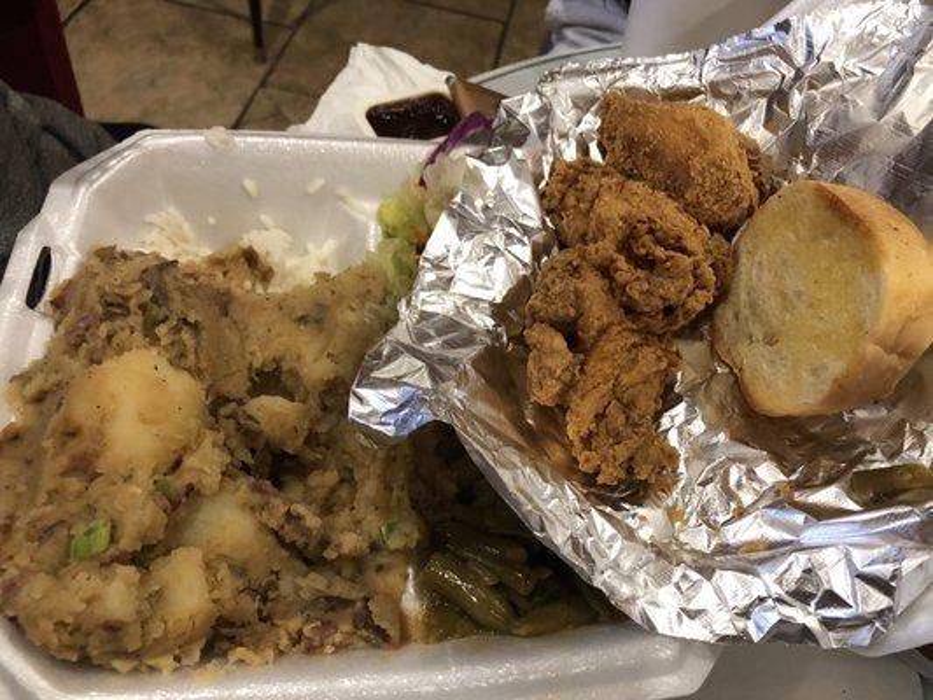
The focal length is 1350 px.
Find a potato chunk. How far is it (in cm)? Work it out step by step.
Location: (132, 413)
Opposite edges: (58, 429), (203, 398)
Span in the image = sqrt((203 - 58)^2 + (429 - 398)^2) = 148 px
Real span: about 4.6 cm
Depth = focal length * real span / span in the image = 1350 * 4.6 / 148 = 42.0 cm
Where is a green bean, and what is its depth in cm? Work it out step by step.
Location: (466, 592)
Opposite edges: (427, 562), (512, 623)
Span in the image = sqrt((512 - 427)^2 + (623 - 562)^2) = 105 px
Real span: about 3.4 cm
Depth = focal length * real span / span in the image = 1350 * 3.4 / 105 = 43.7 cm
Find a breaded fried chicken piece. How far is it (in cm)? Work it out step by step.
Location: (636, 244)
Opposite edges: (554, 168), (706, 305)
Span in the image = sqrt((706 - 554)^2 + (305 - 168)^2) = 205 px
Real span: about 6.6 cm
Depth = focal length * real span / span in the image = 1350 * 6.6 / 205 = 43.5 cm
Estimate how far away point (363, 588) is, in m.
0.435
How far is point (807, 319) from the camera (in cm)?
43.5
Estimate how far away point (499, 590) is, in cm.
43.7
